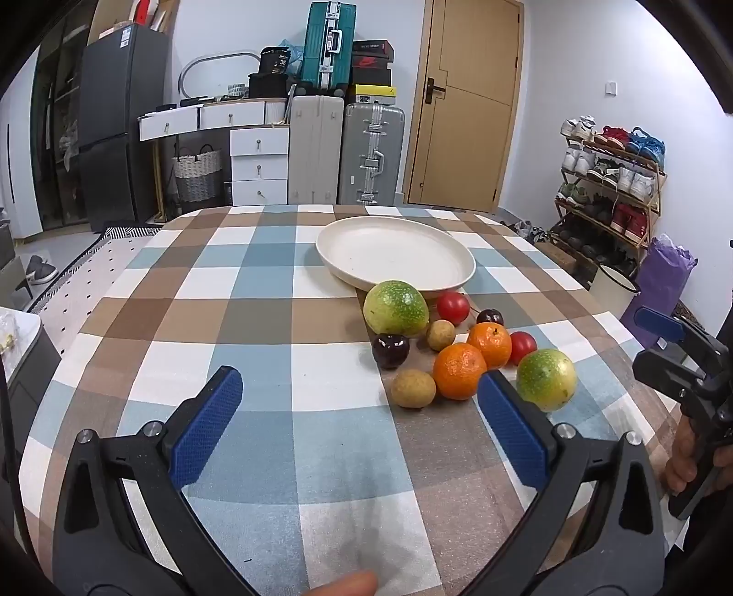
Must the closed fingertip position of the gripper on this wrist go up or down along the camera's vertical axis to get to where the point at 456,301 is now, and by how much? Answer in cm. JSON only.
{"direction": "up", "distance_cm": 2.1}

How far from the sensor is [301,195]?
5.206 feet

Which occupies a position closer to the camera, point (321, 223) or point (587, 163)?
point (321, 223)

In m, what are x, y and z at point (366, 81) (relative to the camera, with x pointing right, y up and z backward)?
(0.047, 1.216, -1.345)

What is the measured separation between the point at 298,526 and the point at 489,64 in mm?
2629

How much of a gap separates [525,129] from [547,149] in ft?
1.122

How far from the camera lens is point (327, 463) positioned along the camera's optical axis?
142 millimetres

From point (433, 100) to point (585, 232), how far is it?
1417 millimetres

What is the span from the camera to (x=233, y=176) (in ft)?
4.737

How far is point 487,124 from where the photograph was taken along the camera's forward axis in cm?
185.8

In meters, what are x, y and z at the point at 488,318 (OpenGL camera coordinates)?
(0.121, -0.030, -0.244)

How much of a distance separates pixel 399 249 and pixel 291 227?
170 mm

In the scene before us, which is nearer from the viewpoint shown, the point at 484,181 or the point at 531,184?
the point at 531,184

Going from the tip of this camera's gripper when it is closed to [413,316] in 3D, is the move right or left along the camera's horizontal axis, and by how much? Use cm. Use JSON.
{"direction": "right", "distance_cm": 4.2}

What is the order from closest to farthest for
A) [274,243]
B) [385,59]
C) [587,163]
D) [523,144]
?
[274,243] < [587,163] < [385,59] < [523,144]

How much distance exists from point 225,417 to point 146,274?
299mm

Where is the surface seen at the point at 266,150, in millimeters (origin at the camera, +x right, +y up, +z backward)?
(-518, 768, -1388)

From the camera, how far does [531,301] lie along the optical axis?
31.1cm

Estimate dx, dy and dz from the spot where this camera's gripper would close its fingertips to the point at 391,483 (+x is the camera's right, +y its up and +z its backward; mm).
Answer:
(19, -79, -3)

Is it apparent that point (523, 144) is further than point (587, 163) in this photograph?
Yes

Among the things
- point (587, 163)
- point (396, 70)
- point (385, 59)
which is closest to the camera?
point (587, 163)

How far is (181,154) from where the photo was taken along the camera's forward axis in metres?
1.610

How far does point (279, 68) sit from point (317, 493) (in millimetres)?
1748

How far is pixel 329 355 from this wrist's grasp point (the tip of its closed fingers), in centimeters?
9.2

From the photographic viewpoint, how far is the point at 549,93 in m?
1.392

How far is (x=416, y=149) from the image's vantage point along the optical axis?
77.10 inches

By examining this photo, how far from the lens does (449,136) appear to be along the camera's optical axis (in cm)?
191.0
